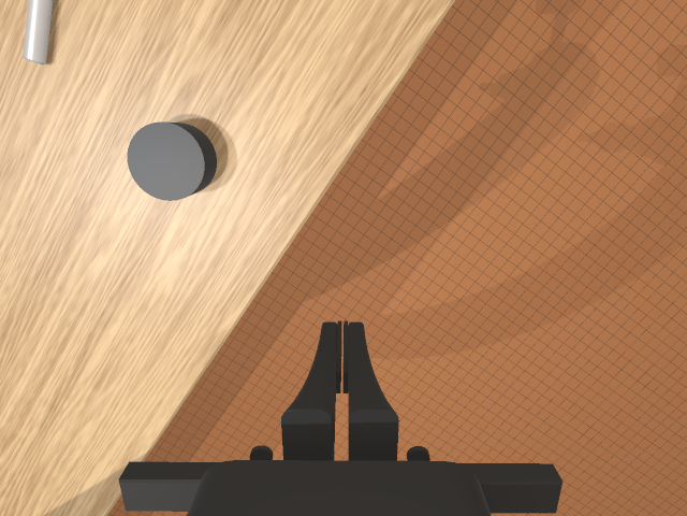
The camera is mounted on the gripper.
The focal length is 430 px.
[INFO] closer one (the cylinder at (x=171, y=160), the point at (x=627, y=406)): The cylinder at (x=171, y=160)
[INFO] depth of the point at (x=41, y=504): 335 millimetres
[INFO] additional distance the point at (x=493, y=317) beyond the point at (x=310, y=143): 1021 millimetres
